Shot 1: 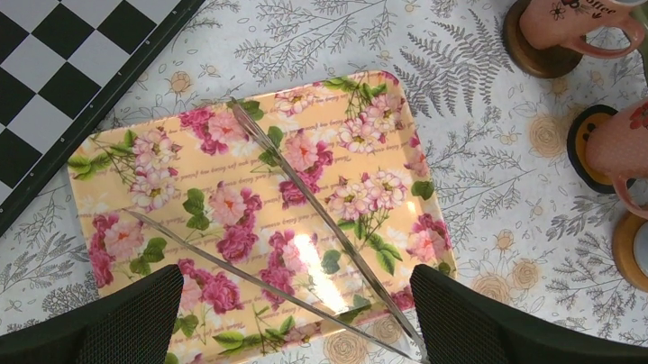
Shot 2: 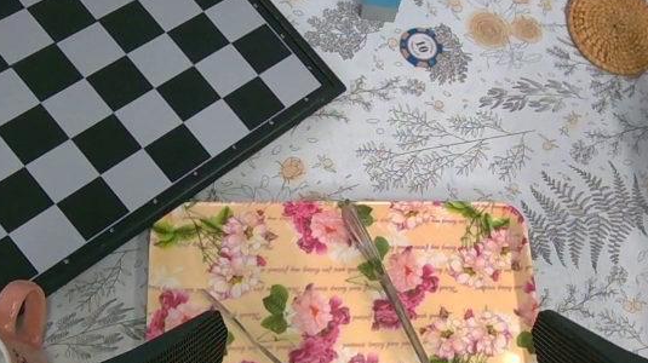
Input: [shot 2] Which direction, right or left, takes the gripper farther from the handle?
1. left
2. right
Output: 2.
